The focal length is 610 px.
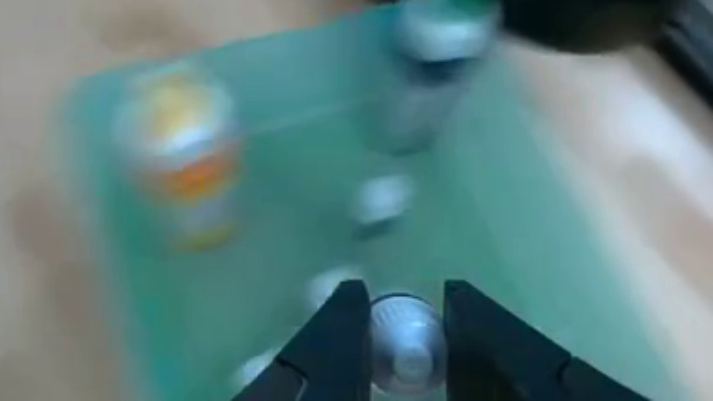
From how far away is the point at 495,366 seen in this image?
0.08 m

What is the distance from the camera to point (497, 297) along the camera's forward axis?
0.30 meters

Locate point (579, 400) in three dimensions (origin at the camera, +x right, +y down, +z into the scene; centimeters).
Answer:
(2.5, 2.2, 6.6)

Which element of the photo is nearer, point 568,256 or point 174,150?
point 174,150

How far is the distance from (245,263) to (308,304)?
0.118ft

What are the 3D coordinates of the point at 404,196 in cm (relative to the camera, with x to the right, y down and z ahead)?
(2.4, -0.2, 31.4)

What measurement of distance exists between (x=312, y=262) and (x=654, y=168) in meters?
0.20

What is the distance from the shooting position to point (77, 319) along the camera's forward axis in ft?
0.88

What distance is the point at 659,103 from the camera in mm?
361

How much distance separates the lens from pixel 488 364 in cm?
7.9

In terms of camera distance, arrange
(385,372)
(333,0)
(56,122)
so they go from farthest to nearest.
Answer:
(333,0) > (56,122) > (385,372)

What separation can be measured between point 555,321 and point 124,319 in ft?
0.67

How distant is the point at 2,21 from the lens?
32.1cm

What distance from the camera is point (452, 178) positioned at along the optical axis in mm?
322

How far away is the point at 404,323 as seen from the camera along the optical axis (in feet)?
0.34

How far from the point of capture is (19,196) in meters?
0.29

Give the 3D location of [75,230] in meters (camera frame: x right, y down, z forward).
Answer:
(-0.131, 0.014, 0.284)

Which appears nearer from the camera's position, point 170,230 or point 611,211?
point 170,230

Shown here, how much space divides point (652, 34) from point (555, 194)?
103 mm

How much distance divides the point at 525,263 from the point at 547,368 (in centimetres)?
24.3

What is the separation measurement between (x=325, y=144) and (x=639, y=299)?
0.18 metres

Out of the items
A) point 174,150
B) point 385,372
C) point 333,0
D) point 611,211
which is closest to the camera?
point 385,372

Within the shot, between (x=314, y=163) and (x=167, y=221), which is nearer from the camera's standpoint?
(x=167, y=221)
